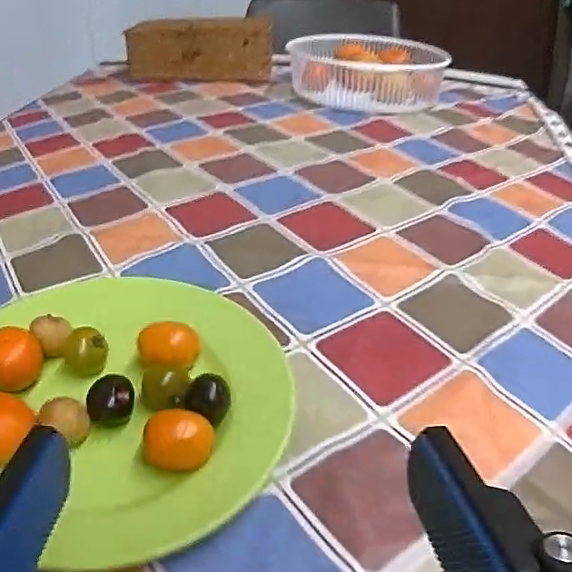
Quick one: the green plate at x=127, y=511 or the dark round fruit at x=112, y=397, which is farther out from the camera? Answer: dark round fruit
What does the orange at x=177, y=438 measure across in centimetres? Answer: 3.5
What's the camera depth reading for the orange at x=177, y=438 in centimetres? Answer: 26.2
